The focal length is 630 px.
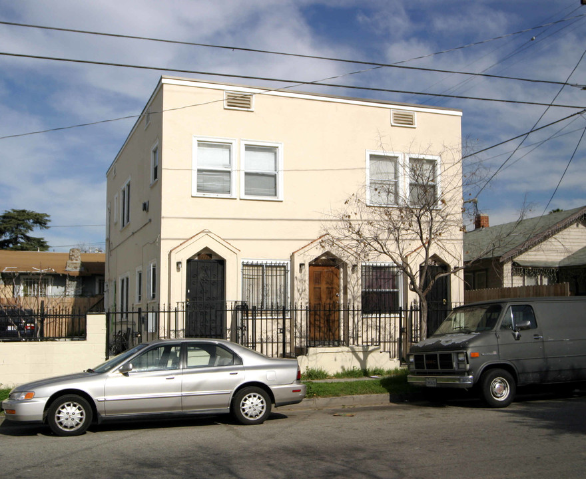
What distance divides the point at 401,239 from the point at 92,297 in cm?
1742

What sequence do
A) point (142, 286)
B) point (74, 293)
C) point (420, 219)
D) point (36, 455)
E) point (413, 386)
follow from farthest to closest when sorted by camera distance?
point (74, 293), point (142, 286), point (420, 219), point (413, 386), point (36, 455)

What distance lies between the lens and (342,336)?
1652 centimetres

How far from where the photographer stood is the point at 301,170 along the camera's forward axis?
1688 centimetres

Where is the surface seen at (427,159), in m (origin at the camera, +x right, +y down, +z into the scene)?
(3.75, -2.22, 17.70)

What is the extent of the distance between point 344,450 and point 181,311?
7.45m

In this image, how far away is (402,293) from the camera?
682 inches

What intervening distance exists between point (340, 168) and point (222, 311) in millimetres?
5343

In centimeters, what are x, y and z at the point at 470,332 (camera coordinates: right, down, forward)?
(334, 175, 1193)

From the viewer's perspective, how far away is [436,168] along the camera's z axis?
17469 millimetres

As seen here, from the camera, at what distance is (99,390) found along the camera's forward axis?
9.23 metres

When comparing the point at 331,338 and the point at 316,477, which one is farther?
the point at 331,338

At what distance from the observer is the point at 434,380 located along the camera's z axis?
38.5 feet

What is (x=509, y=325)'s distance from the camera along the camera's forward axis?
38.4 ft

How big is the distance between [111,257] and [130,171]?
421 centimetres

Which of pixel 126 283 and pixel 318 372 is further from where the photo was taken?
pixel 126 283

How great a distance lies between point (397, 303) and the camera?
17.3m

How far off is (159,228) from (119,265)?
21.2 ft

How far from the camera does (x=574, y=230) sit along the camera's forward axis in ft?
84.7

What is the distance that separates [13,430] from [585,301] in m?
10.5

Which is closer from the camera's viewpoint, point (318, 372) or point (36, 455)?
point (36, 455)

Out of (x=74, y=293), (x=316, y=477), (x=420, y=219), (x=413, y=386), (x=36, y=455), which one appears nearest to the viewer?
(x=316, y=477)

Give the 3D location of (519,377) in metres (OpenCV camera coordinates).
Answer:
(4.11, 2.51, 11.48)
